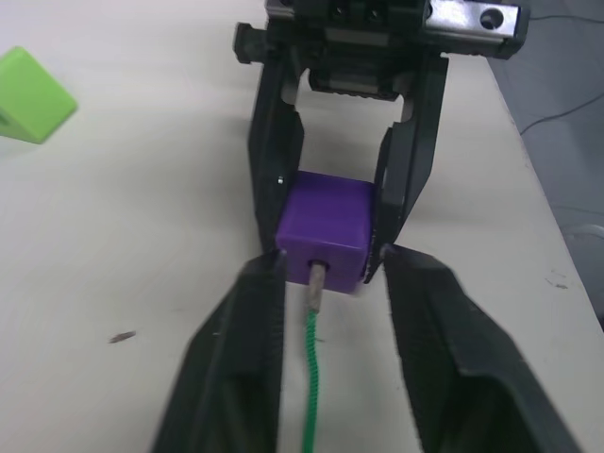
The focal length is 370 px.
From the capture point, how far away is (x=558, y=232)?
153 millimetres

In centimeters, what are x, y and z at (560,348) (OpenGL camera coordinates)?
(8.8, -4.2, -12.4)

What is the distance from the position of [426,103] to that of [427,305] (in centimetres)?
7.0

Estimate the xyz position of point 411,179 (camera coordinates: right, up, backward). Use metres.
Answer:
(0.033, 0.013, -0.112)

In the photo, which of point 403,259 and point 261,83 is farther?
point 261,83

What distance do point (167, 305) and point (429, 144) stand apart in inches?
4.00

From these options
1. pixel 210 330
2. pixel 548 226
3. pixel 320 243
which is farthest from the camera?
pixel 548 226

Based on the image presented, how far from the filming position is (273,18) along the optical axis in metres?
0.117

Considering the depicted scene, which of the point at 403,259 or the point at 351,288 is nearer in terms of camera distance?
the point at 403,259

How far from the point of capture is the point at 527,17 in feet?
0.336

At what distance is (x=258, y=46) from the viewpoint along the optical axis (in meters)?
0.134

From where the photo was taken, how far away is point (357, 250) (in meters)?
0.110

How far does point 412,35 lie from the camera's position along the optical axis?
10.7 cm

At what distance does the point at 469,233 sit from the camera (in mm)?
151

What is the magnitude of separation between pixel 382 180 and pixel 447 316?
0.057 metres

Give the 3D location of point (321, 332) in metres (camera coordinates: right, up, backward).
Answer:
(0.007, -0.036, -0.124)

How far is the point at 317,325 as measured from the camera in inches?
4.95

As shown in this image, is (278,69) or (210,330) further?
(278,69)

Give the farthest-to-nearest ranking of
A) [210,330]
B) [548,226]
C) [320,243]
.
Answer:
[548,226] > [320,243] > [210,330]

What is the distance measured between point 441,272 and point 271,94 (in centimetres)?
7.7

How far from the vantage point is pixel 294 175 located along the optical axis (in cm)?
12.8

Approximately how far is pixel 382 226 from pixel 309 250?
0.077 feet

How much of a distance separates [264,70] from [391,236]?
2.66 inches
